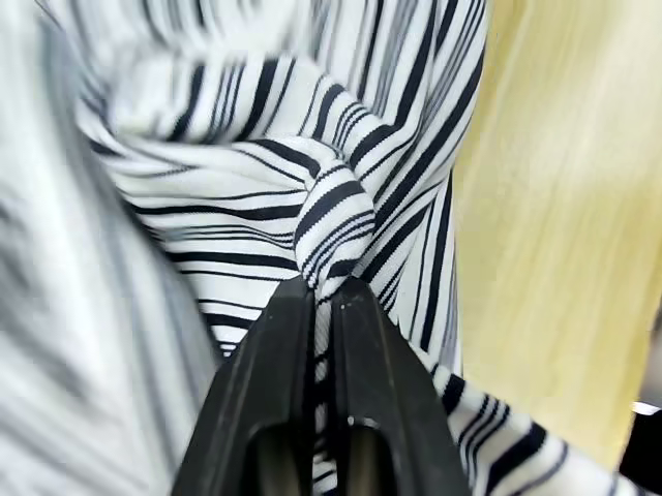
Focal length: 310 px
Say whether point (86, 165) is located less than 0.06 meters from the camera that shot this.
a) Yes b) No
b
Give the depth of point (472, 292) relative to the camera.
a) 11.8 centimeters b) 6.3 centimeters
a
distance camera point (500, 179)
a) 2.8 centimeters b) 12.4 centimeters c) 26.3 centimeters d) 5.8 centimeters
b
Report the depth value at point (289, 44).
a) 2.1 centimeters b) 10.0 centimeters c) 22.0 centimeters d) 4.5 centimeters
b
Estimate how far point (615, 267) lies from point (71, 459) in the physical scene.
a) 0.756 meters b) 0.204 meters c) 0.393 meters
b
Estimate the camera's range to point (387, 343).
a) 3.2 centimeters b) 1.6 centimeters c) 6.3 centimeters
c
